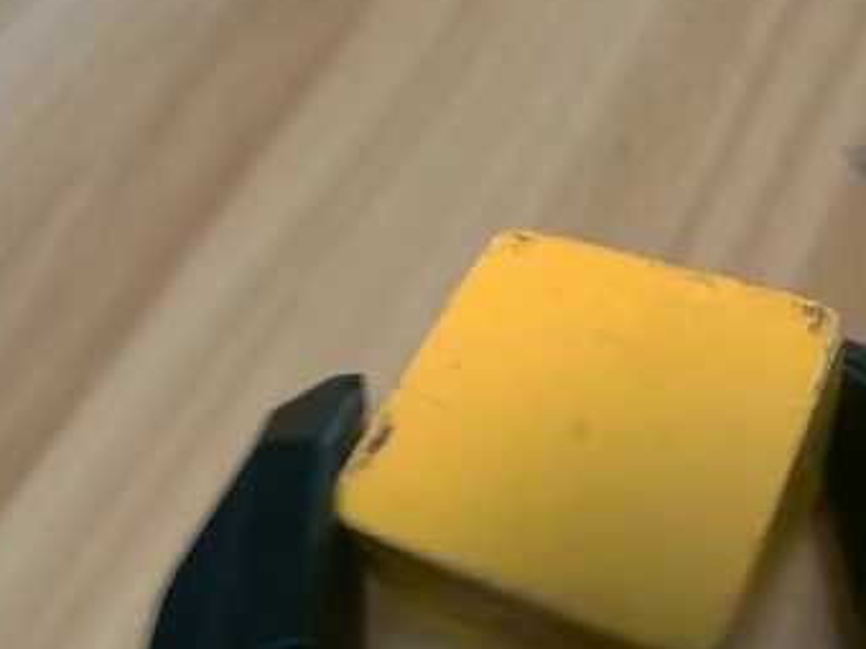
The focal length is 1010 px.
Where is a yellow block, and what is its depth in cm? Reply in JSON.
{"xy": [571, 487], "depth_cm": 9.5}
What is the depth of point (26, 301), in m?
0.188
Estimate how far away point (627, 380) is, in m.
0.102
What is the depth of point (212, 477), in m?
0.156
